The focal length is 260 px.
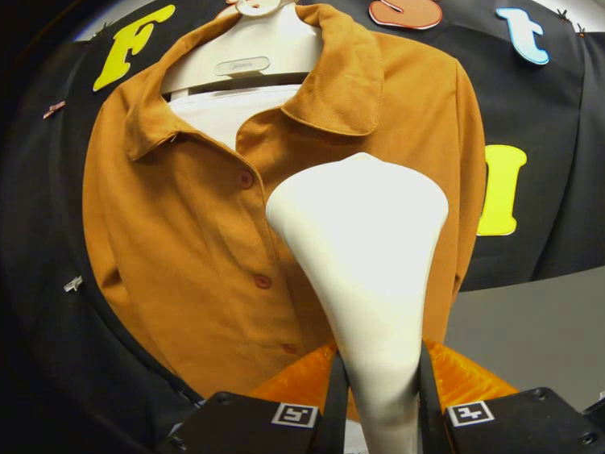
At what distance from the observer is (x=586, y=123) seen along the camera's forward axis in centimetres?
46.0

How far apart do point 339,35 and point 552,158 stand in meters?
0.924

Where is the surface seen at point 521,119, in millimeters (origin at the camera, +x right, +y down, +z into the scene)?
(641, -402, 543)

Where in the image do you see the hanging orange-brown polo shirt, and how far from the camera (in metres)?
[184,235], 0.218 metres

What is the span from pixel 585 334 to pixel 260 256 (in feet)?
1.530

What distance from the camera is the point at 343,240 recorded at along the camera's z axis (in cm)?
10.7

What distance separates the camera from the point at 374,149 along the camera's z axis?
0.188m

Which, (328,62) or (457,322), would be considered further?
(457,322)

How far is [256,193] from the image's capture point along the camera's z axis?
0.196 m

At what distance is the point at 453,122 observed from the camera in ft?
0.607

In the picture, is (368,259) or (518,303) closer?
(368,259)

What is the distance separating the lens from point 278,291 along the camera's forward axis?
224mm

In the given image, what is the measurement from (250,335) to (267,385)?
16.5cm

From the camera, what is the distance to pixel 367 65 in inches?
6.66

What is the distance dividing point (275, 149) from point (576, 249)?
1.130 meters

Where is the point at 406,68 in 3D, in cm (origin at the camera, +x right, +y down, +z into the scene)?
(7.8, -16.1, 18.0)

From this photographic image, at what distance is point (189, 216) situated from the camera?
0.693 feet

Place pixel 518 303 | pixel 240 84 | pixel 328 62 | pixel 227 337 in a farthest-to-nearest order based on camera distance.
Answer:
1. pixel 518 303
2. pixel 227 337
3. pixel 240 84
4. pixel 328 62
